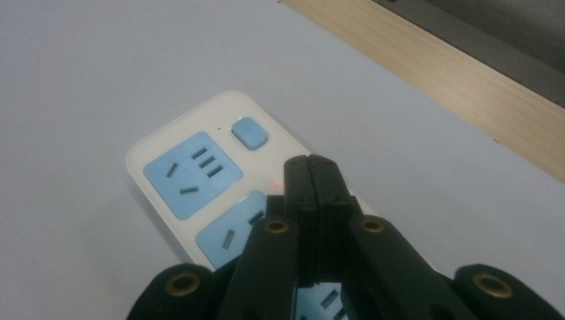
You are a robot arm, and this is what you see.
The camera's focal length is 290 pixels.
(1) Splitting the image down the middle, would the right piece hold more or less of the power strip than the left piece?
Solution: less
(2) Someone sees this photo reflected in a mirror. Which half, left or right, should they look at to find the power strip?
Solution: right
